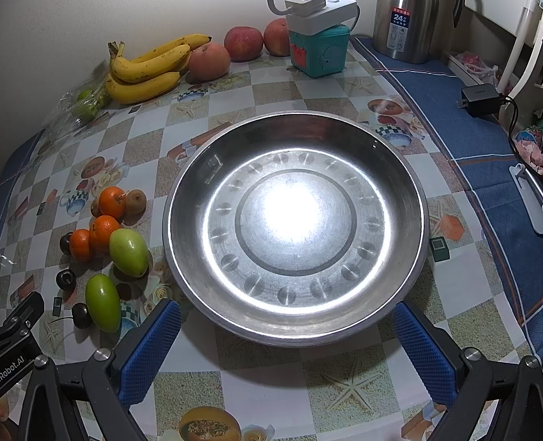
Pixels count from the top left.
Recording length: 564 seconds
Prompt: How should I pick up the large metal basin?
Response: Grip it firmly by the rim and keep it level as you lift.

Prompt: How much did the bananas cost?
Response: I can't tell the price of the bananas from a photo.

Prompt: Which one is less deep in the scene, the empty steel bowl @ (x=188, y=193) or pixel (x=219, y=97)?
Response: empty steel bowl @ (x=188, y=193)

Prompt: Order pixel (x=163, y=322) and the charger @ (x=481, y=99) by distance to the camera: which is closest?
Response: pixel (x=163, y=322)

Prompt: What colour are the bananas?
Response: The bananas are yellow.

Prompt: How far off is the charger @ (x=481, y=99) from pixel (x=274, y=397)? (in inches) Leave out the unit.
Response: 18.8

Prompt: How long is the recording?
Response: 564 seconds

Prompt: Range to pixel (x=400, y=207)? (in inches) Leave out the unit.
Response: 8.3

